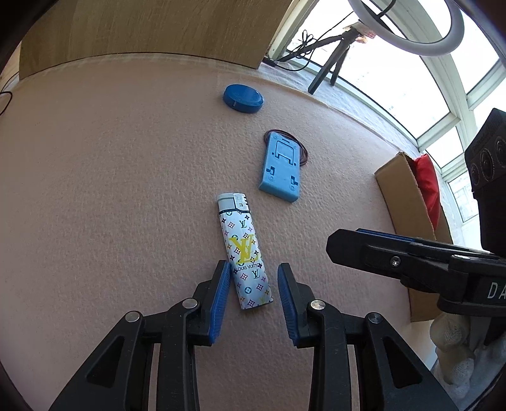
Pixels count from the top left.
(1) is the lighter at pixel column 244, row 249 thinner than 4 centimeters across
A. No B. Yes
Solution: B. Yes
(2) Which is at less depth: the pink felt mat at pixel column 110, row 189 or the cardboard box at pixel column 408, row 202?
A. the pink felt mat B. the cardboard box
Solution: A. the pink felt mat
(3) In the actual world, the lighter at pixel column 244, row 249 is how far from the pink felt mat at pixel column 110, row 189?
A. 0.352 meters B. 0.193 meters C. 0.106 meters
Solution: C. 0.106 meters
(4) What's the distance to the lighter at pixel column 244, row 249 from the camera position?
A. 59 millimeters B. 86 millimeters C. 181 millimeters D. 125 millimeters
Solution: D. 125 millimeters
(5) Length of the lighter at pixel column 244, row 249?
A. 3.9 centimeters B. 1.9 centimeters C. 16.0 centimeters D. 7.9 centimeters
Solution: D. 7.9 centimeters
